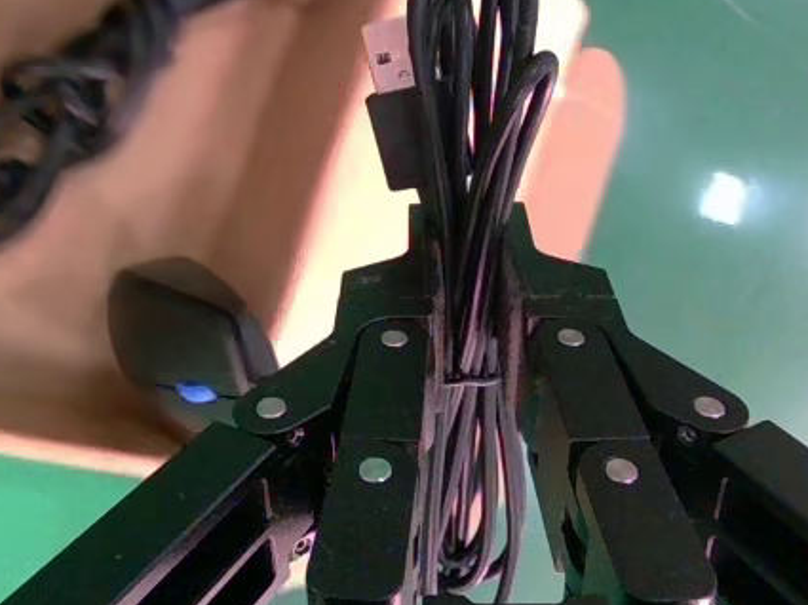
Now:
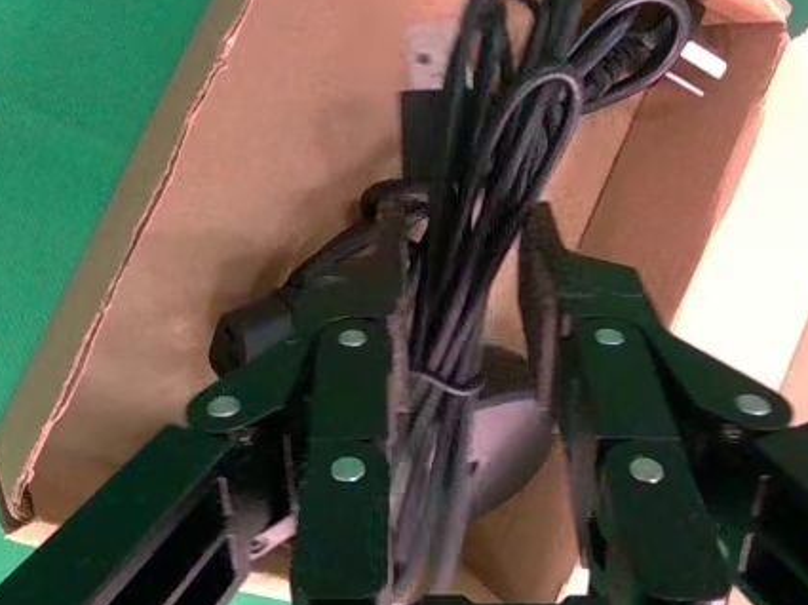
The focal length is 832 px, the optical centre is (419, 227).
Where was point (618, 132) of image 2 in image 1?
[275, 22]
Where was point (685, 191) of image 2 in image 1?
[335, 69]
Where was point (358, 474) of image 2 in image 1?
on the gripper
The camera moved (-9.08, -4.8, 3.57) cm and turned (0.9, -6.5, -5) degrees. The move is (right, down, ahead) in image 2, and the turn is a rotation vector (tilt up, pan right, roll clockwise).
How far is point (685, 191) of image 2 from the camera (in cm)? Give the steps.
Same point in image 1: (335, 69)
Lens distortion: small
Without the rotation = (335, 69) rotated by (-0.9, 6.5, 5) degrees = (443, 81)
Parallax in x = 443 − 685 = -242 px
Pixels from centre = 443 − 419 = 24 px
Depth = (focal length × move right − pixels from centre × move ahead) / parallax = (832 × (-9.08) − 24 × 3.57) / (-242) = (-7554.56 − 85.68) / (-242) = -7640.24 / (-242) = 31.6 cm
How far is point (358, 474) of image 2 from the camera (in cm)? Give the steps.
Same point in image 1: it moves with the camera, so can't triangulate
Depth by eye ≈ 8.6 cm
